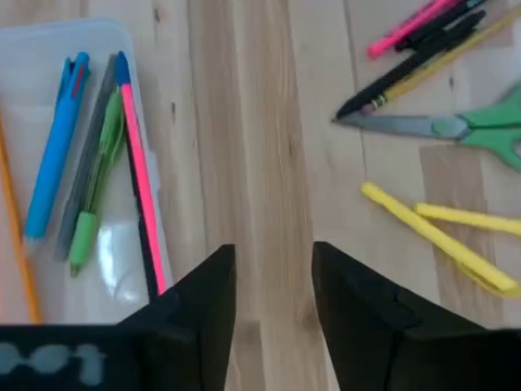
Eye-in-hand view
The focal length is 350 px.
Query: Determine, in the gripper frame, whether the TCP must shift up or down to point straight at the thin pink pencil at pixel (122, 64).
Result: The gripper should go up.
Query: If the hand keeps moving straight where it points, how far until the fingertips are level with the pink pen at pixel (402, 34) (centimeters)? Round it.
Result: Something like 20 centimeters.
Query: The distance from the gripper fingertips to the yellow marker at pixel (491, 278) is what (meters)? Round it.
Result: Looks like 0.21 meters.
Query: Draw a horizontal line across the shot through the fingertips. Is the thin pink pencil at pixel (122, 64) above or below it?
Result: The thin pink pencil at pixel (122, 64) appears above the fingertips in the shot.
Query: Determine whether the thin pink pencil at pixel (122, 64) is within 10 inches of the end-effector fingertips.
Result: Yes.
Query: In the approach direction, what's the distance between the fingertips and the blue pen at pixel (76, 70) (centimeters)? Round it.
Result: Roughly 16 centimeters.
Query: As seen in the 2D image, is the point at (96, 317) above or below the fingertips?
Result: The point at (96, 317) appears below the fingertips in the 2D image.
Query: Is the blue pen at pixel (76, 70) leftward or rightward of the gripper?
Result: Left, as far as I can tell.
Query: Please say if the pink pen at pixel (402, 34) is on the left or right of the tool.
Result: The pink pen at pixel (402, 34)? right.
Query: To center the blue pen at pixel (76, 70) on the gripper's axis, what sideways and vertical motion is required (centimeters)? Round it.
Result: It's 13 centimeters left and 6 centimeters up in the gripper's frame.
